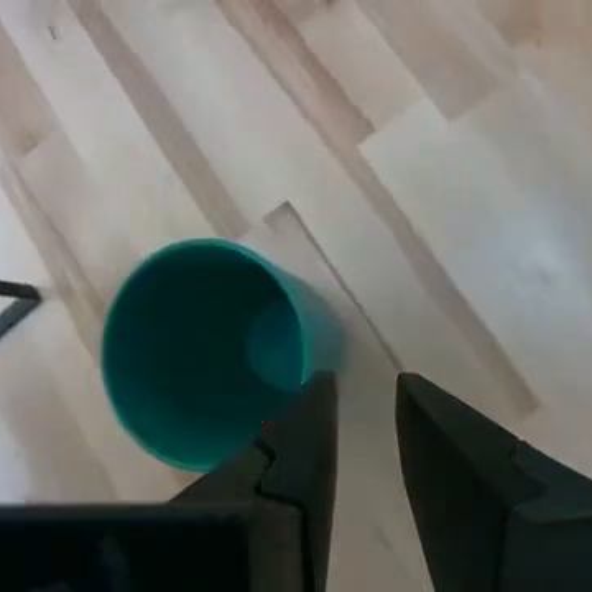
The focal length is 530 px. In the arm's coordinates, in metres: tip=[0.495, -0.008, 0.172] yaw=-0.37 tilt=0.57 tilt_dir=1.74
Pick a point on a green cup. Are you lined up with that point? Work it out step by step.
Green cup: at (221, 336)
Spot straight below the gripper: (443, 380)
Error right in the picture ≈ -0.103 m
Error up in the picture ≈ 0.021 m
Picture right, in the arm's axes = (cos(yaw), sin(yaw)) = (cos(-0.37), sin(-0.37)) = (0.932, -0.362)
Picture up, in the arm's axes = (-sin(yaw), cos(yaw)) = (0.362, 0.932)
Move = error right × picture right + error up × picture up = -0.103 × (0.932, -0.362) + 0.021 × (0.362, 0.932) = (-0.088, 0.057) m
New position = tip + move = (0.495, -0.008) + (-0.088, 0.057) = (0.407, 0.049) m
Distance to move = √((-0.088)² + 0.057²) = 0.105 m
Lined up (within 0.02 m)? 0.105 ≥ 0.02, so no
